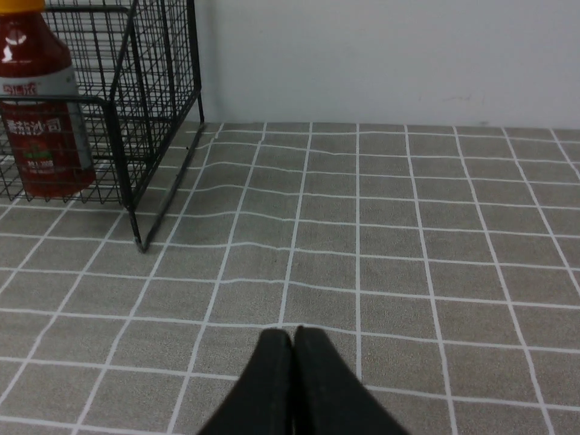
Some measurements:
Is there a seasoning bottle in view?

yes

depth from camera for point (81, 79)
Answer in cm.

58 cm

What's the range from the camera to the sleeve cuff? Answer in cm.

not in this picture

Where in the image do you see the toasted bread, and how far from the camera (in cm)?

not in frame

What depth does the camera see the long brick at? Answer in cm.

not found

